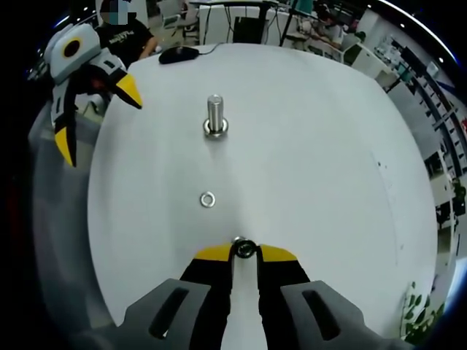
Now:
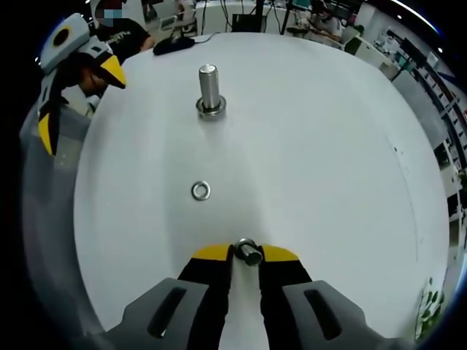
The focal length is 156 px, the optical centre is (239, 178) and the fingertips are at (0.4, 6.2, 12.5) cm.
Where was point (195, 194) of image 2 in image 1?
[203, 203]
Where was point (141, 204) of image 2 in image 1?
[154, 209]
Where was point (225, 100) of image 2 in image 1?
[227, 122]
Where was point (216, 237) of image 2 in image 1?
[218, 237]
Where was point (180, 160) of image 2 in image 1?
[189, 174]
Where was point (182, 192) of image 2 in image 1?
[190, 201]
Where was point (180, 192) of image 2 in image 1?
[187, 200]
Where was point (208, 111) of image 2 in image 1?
[213, 133]
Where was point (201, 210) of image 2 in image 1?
[206, 216]
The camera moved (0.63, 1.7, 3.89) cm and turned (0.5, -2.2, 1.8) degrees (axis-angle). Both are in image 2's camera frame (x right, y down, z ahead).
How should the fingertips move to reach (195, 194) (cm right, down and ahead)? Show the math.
In image 1: (203, 203)
Lens distortion: small
With the camera's turn undone = (203, 203) rotated by (-0.5, 2.2, -1.8) degrees = (210, 205)
Parallax in x = 210 − 195 = 15 px
Pixels from centre = 210 − 239 = -29 px
Depth = (focal length × move right − pixels from centre × move ahead) / parallax = (156 × 0.63 − (-29) × 3.89) / 15 = (98.28 − (-112.81)) / 15 = 211.09 / 15 = 14.1 cm
Right of the camera = (x − centre x) × depth / focal length = (195 − 239) × 14.1 / 156 = -4.0 cm
Down from the camera = (y − centre y) × depth / focal length = (194 − 178) × 14.1 / 156 = 1.4 cm
Offset = (right, down, depth) − fingertips = (-4.0, 1.4, 14.1) − (0.4, 6.2, 12.5) = (-4.4, -4.8, 1.6) cm
Would closing now pinch that exact spot? no
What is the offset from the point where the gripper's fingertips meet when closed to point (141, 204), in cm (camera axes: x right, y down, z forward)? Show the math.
In image 1: (154, 209)
Lens distortion: too large to triangulate
Depth by eye ≈ 13.9 cm
Right of the camera ≈ -10.2 cm
Down from the camera ≈ 2.7 cm
Offset = (right, down, depth) − fingertips = (-10.2, 2.7, 13.9) − (0.4, 6.2, 12.5) = (-10.6, -3.5, 1.4) cm
Would closing now pinch that exact spot? no
